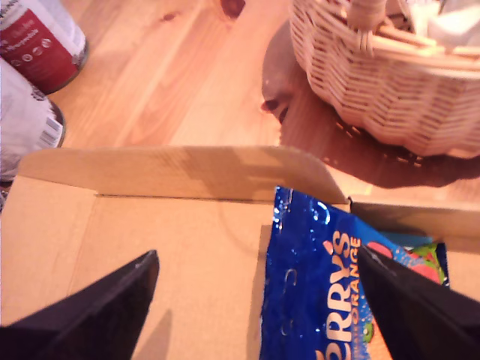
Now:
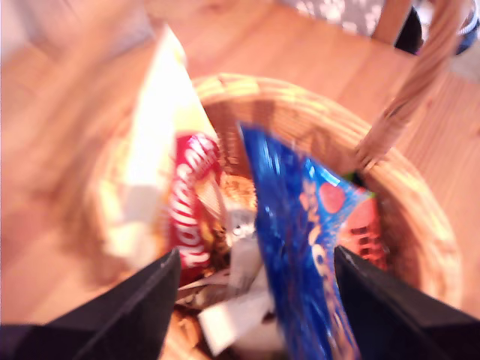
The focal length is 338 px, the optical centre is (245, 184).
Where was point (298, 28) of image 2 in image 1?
out of view
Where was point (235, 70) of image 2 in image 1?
out of view
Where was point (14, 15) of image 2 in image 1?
out of view
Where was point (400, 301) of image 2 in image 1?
on the gripper
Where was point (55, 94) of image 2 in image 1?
out of view
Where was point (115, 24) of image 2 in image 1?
out of view
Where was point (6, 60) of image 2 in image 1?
out of view
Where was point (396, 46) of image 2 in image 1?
out of view
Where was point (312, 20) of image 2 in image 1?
out of view
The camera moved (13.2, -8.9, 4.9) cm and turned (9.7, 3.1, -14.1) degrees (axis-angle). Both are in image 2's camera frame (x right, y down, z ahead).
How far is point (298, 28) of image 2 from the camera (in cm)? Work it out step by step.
Match in image 1: out of view, so can't triangulate
Estimated depth ~ 45.5 cm
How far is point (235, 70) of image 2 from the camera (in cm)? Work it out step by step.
Match in image 1: out of view, so can't triangulate
Estimated depth ~ 41.1 cm
